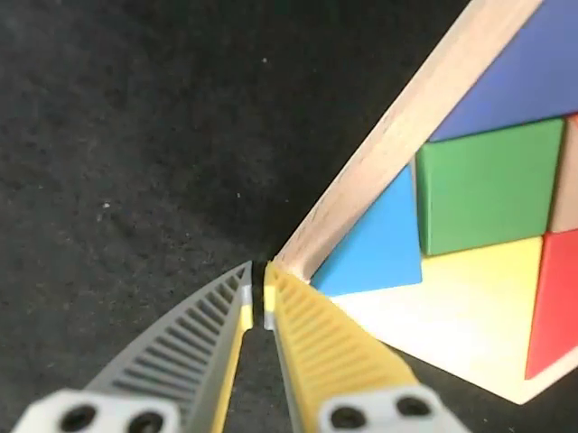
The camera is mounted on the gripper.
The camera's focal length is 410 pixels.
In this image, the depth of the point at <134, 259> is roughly 0.123 meters.
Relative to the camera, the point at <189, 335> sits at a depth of 0.094 meters.
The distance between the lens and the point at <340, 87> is 0.098 meters.
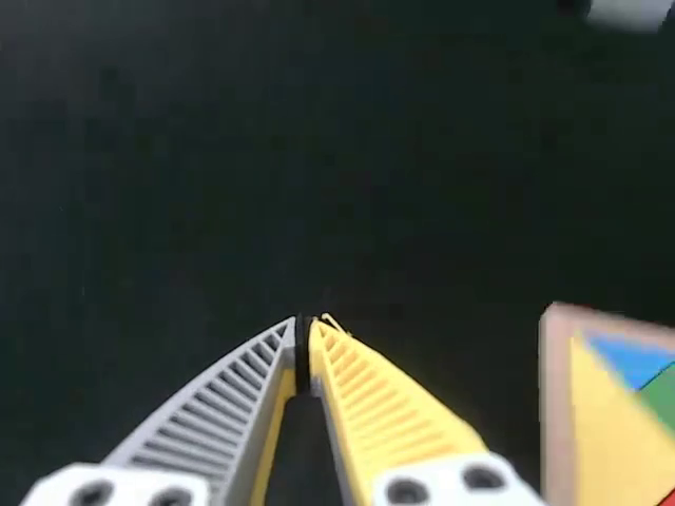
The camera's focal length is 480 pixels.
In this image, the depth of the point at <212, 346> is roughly 0.198 meters.
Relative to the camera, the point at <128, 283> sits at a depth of 0.208 meters.
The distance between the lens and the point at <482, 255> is 0.226 meters.
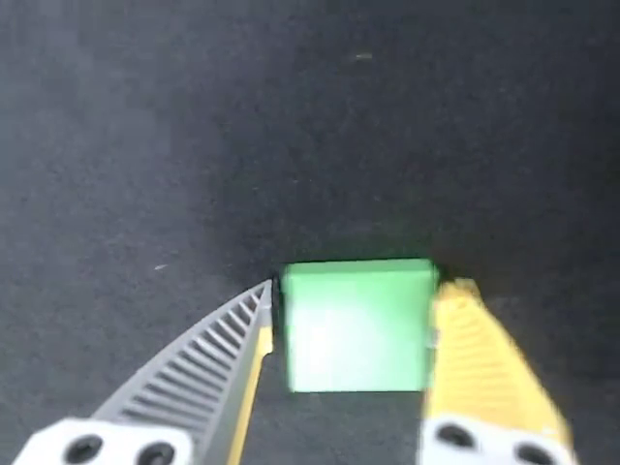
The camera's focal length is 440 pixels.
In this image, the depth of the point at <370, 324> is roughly 0.119 meters.
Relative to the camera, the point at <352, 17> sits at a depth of 0.092 meters.
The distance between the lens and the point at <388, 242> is 0.113 meters.
